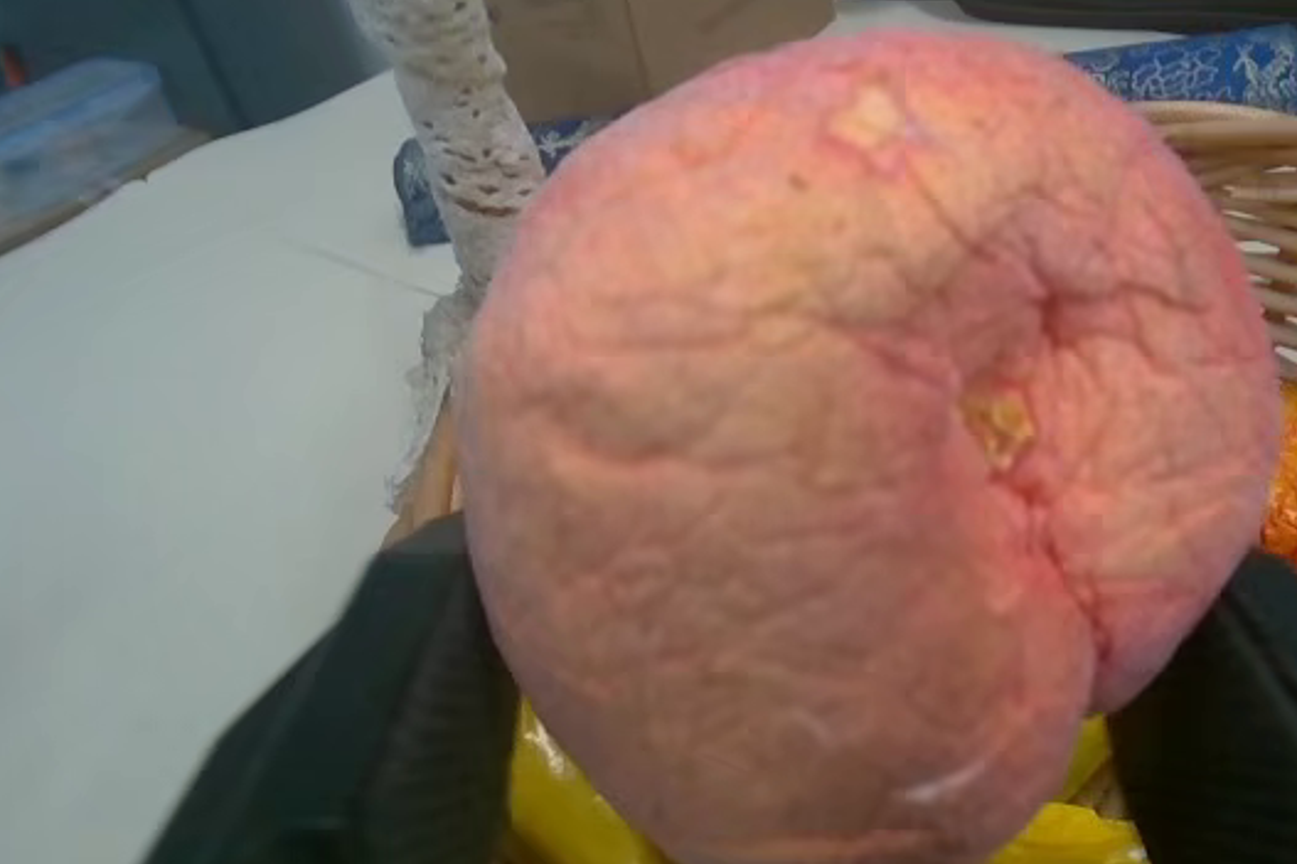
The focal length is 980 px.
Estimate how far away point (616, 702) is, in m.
0.065
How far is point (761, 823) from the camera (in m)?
0.064
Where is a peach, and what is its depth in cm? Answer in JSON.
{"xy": [872, 390], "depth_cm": 6.0}
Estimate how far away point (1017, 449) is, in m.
0.066
